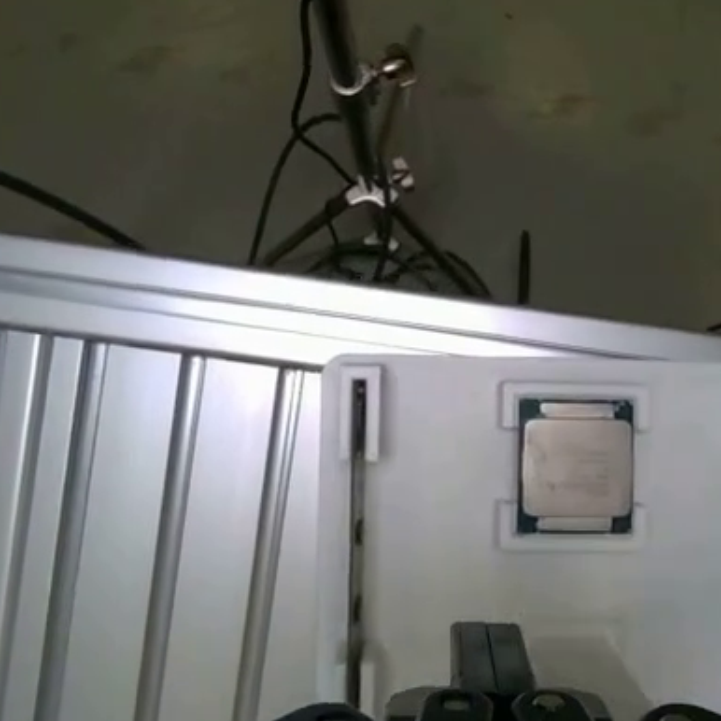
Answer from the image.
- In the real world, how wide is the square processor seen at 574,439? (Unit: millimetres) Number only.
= 43
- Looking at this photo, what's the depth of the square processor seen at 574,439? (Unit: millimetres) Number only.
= 281
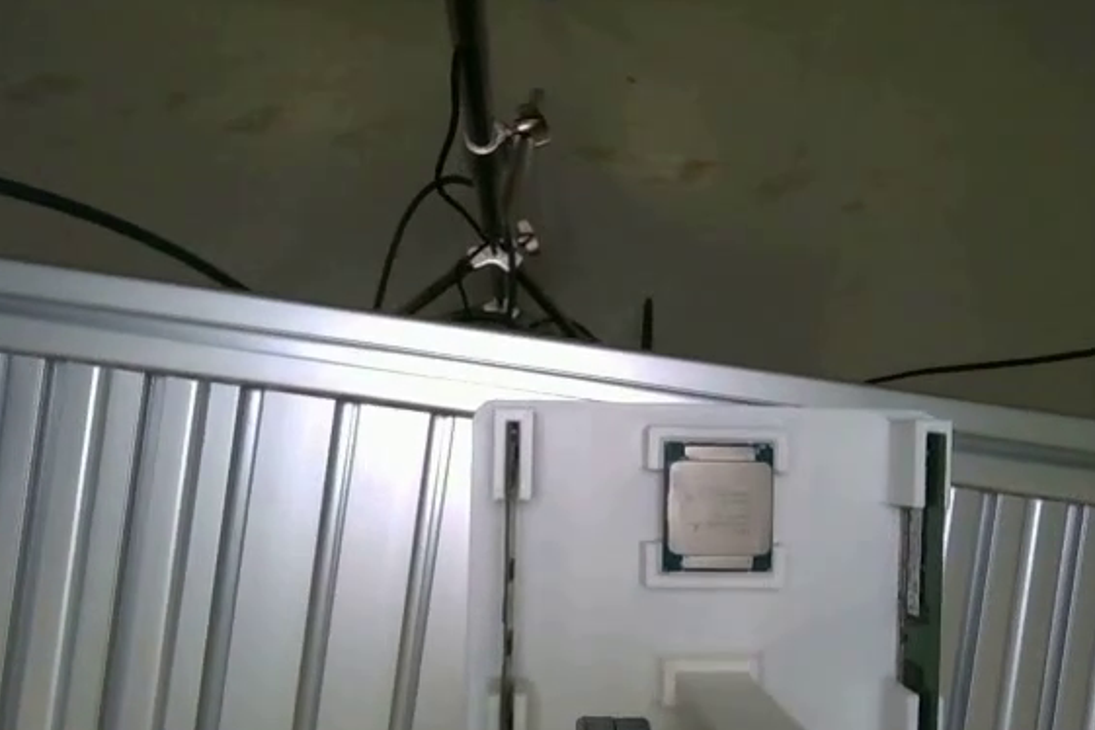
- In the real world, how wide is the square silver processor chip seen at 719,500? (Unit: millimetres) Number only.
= 42
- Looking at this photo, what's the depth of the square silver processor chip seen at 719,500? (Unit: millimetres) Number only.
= 307
